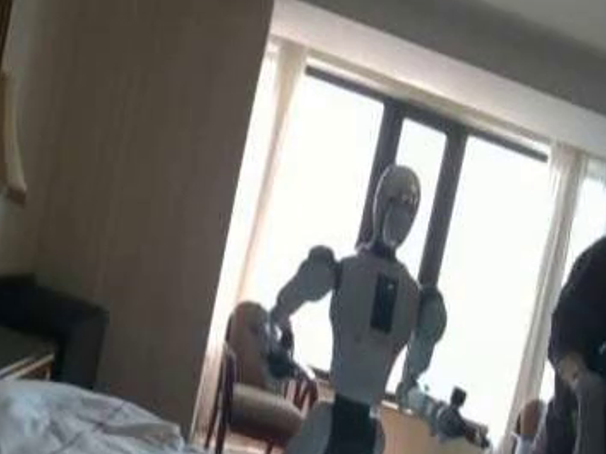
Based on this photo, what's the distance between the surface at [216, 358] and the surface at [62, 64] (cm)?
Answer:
About 168.8 cm.
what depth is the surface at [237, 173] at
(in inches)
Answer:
The depth is 139.9 in.
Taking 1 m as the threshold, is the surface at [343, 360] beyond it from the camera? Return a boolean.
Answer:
True
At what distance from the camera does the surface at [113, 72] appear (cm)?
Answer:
Estimated at 341.7 cm.
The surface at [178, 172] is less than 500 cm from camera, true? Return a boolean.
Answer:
True
